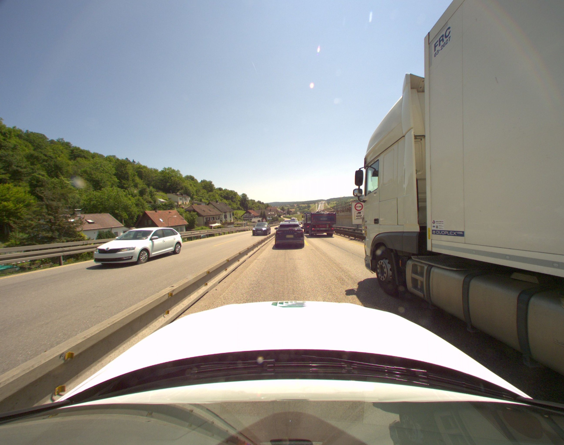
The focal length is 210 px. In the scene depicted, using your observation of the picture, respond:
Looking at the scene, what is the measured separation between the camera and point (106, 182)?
228 ft

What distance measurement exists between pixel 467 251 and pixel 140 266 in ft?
30.5

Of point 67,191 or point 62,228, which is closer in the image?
point 62,228

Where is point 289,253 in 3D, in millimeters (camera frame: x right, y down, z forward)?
(188, 1572, 10537)

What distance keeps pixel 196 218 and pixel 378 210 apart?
74493 mm

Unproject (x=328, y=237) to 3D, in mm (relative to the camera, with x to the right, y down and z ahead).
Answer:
(4097, 1534, 20155)

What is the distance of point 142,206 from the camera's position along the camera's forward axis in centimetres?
6190

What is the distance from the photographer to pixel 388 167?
4.15 meters

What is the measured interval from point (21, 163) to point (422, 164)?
9152cm

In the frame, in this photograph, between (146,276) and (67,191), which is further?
(67,191)

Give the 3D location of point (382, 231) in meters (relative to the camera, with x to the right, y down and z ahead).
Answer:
(1.98, 0.21, 4.34)

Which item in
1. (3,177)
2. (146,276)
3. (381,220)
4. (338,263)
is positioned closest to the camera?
(381,220)

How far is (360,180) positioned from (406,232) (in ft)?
7.32

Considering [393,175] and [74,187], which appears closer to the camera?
[393,175]

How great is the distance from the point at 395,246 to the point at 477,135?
2.12 meters

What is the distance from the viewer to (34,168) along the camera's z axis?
197 ft

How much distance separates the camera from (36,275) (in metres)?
6.81

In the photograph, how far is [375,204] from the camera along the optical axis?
4.73m

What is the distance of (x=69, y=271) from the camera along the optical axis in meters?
7.53

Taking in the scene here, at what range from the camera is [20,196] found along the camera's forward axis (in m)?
37.7

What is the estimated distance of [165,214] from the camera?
60.7 metres

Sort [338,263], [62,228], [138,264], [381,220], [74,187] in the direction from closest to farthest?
[381,220] → [338,263] → [138,264] → [62,228] → [74,187]

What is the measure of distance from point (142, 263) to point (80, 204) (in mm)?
59218
